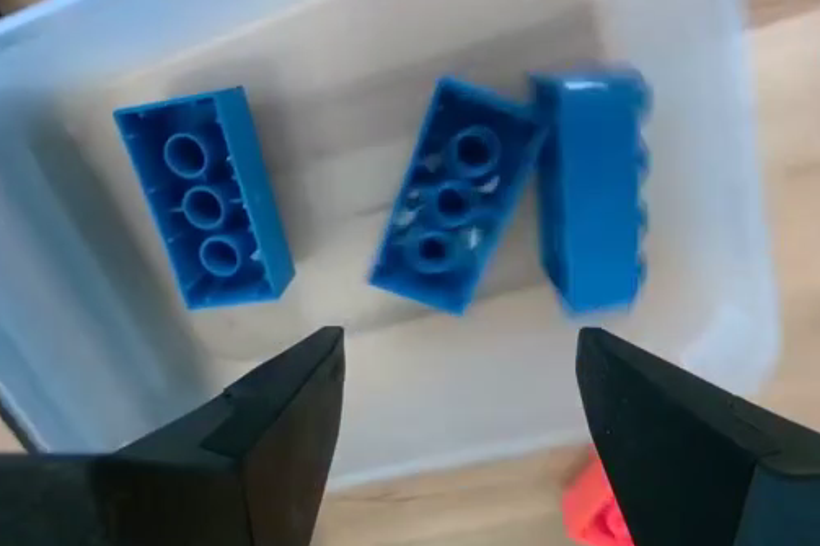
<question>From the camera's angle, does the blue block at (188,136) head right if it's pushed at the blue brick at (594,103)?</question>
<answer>yes</answer>
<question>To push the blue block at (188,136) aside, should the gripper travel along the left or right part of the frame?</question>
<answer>left</answer>
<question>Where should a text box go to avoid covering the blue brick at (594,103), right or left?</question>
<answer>left</answer>
